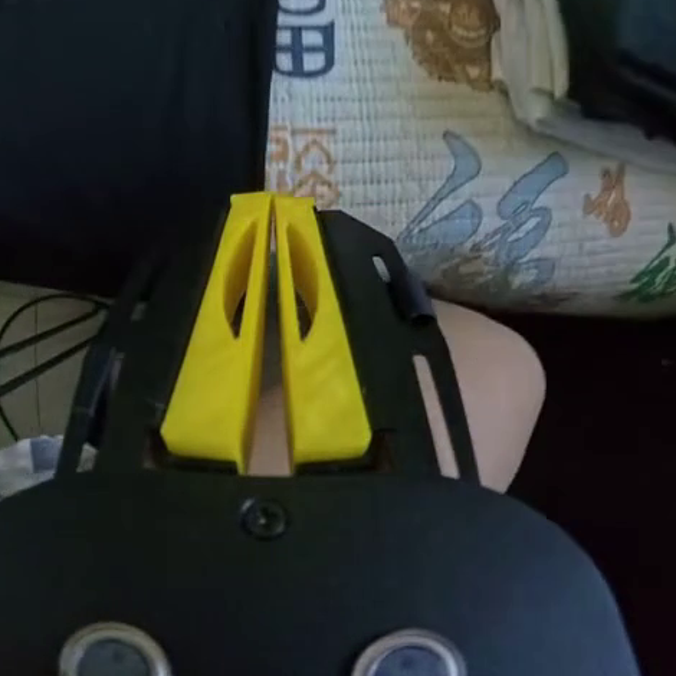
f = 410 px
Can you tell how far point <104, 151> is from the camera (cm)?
Depth: 18.9 cm.
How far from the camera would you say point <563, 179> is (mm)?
Looks like 243 mm.
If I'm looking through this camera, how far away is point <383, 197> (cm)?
Depth: 22.1 cm.
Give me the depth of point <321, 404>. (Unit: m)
About 0.072 m from the camera.
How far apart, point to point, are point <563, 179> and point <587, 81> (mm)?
I'd say 86 mm.
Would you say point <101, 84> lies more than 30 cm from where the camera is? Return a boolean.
False
